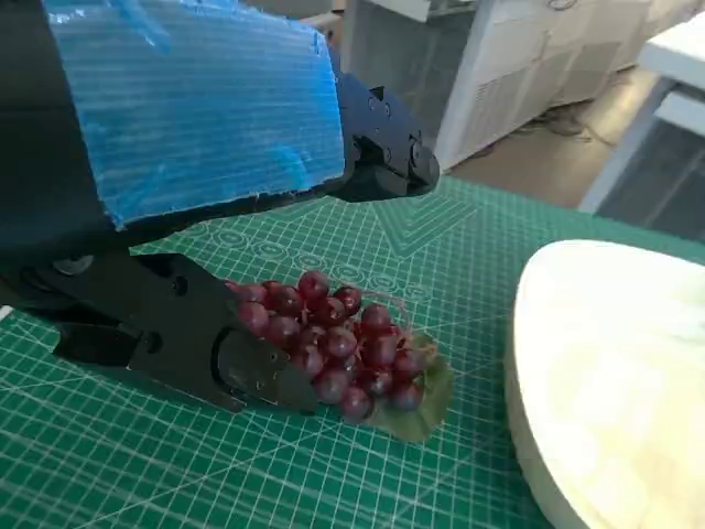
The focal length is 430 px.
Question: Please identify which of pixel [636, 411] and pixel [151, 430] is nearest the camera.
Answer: Pixel [151, 430].

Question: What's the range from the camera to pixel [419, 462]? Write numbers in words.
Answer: Twenty-three centimetres.

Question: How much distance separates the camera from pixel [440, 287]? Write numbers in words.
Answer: Thirty-three centimetres.

